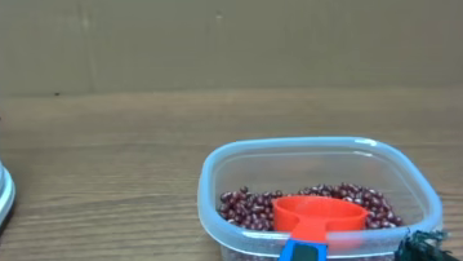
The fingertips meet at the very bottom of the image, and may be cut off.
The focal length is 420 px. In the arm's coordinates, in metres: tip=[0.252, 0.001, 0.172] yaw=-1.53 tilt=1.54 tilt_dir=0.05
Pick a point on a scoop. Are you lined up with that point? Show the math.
Scoop: at (302, 252)
Spot straight below the gripper: below the picture
Offset right in the picture ≈ 0.053 m
Offset up in the picture ≈ 0.090 m
Picture right, in the arm's axes = (cos(yaw), sin(yaw)) = (cos(-1.53), sin(-1.53)) = (0.041, -0.999)
Picture up, in the arm's axes = (-sin(yaw), cos(yaw)) = (0.999, 0.041)
Move = offset right × picture right + offset up × picture up = 0.053 × (0.041, -0.999) + 0.090 × (0.999, 0.041) = (0.092, -0.049) m
Goal = tip + move = (0.252, 0.001) + (0.092, -0.049) = (0.344, -0.048) m
Distance to move = √(0.092² + (-0.049)²) = 0.104 m
Lined up (within 0.02 m)? 0.104 ≥ 0.02, so no
